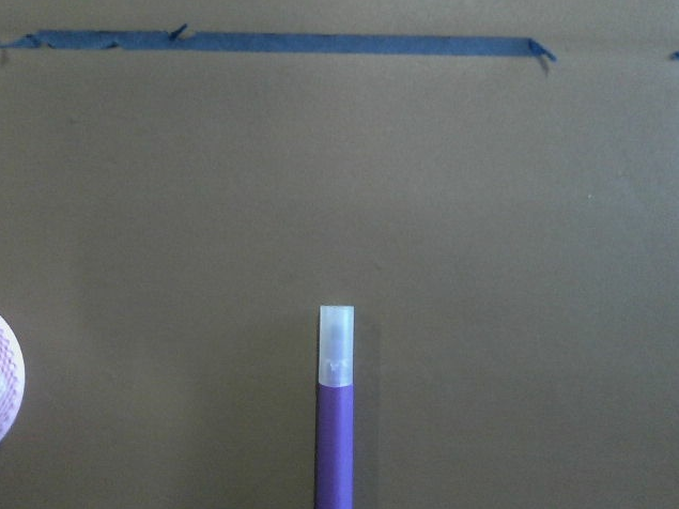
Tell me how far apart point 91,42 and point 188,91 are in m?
0.06

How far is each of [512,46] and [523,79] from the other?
0.02 m

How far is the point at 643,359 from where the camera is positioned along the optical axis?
0.773ft

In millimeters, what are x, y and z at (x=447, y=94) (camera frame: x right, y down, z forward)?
(54, -80, 247)

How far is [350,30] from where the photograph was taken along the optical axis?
25.0 centimetres

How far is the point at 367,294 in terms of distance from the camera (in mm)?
238

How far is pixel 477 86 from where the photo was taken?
0.812ft

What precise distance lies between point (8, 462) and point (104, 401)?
5.2 cm

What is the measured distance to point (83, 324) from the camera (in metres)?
0.24

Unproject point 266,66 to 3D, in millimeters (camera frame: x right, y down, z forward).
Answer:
(-37, -94, 248)

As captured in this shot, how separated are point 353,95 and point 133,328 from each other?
0.513 feet

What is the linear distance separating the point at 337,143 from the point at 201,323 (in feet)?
0.36

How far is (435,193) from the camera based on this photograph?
0.796ft

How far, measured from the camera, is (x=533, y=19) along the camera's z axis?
0.822ft

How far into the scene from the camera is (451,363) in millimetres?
235

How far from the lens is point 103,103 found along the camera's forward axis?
24.6cm

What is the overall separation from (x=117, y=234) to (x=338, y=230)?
0.11 m

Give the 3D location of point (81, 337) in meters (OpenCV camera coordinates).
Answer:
(-0.123, 0.040, 0.236)
